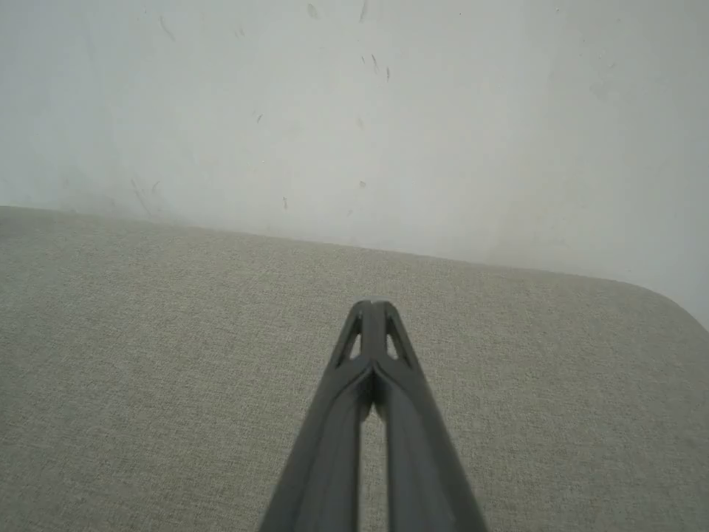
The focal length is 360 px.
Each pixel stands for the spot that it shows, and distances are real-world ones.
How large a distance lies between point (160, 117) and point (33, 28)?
20.7 cm

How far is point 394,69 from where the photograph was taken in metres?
0.45

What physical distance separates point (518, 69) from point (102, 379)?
0.52 metres

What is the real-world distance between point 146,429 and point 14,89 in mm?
653

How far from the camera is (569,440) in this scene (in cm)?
24.4

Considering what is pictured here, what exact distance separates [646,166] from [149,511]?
62.1 cm

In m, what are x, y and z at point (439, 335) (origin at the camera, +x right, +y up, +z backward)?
(0.077, -0.063, -0.325)

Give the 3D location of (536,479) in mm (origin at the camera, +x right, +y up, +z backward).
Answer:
(116, -137, -223)

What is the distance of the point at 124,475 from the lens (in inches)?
8.58

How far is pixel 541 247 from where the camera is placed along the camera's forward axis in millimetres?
552

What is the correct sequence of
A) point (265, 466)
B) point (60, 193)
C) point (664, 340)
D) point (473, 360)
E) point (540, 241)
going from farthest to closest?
point (60, 193), point (540, 241), point (664, 340), point (473, 360), point (265, 466)

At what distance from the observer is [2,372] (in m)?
0.27

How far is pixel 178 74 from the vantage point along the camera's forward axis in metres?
0.51

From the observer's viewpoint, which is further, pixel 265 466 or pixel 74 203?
pixel 74 203

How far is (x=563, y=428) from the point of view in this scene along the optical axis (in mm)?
252

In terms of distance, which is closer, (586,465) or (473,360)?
(586,465)

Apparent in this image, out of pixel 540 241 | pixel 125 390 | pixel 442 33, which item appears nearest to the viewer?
pixel 125 390

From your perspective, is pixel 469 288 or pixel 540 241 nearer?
pixel 469 288

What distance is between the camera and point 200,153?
1.894 ft

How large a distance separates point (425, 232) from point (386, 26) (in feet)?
0.94

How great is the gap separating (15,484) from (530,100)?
58.2 centimetres

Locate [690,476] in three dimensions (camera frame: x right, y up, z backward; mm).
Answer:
(231, -146, -227)

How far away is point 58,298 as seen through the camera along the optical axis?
1.111 feet
